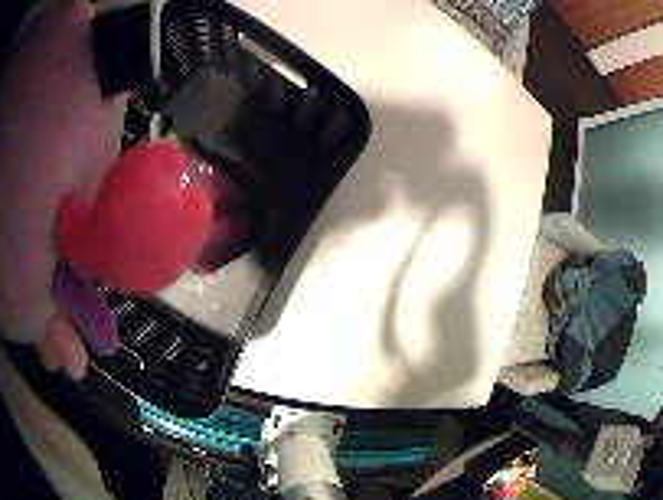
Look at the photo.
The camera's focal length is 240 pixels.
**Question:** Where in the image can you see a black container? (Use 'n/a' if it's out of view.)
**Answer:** (x=338, y=142)

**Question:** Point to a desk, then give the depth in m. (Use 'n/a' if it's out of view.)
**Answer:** (x=419, y=220), 0.385 m

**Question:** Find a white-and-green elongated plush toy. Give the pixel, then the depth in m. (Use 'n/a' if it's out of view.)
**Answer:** n/a

